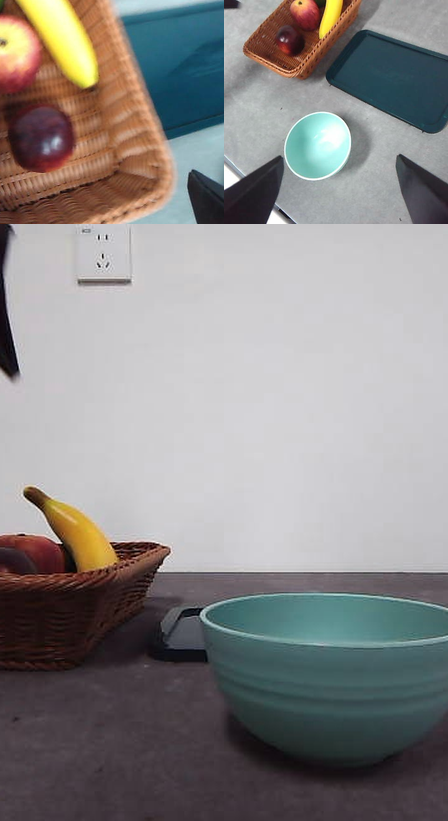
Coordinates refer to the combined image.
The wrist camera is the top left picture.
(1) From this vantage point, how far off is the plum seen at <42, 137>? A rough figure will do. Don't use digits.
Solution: Twenty-four centimetres.
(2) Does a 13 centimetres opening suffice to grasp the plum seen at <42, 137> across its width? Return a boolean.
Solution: True
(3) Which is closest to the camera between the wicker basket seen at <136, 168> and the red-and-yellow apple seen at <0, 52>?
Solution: The red-and-yellow apple.
